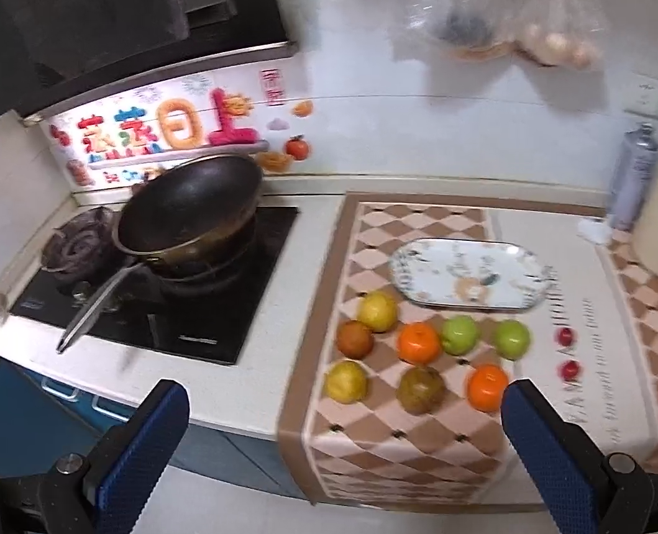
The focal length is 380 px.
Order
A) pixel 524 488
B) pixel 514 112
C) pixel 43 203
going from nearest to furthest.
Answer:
pixel 524 488 < pixel 514 112 < pixel 43 203

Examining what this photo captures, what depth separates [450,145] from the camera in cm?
74.1

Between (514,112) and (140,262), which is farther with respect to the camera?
(514,112)

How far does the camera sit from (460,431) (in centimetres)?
44.6

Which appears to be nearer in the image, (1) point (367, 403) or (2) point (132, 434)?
(2) point (132, 434)

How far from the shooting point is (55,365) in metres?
0.60

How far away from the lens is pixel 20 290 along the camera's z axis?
78.1 cm

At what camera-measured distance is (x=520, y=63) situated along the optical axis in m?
0.57

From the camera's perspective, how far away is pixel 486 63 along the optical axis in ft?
1.96

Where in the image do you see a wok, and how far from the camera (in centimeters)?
(191,215), 77.0 centimeters

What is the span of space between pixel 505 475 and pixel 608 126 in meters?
0.70

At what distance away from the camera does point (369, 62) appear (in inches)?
25.49

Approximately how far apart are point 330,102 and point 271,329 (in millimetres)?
461

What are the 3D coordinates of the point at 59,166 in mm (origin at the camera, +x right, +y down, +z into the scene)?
(-875, -324, 975)

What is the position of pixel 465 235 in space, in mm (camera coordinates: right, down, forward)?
(270, -64, 716)

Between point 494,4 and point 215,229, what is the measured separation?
22.45 inches

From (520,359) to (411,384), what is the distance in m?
0.19

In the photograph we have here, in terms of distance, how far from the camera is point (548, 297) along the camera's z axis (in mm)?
578
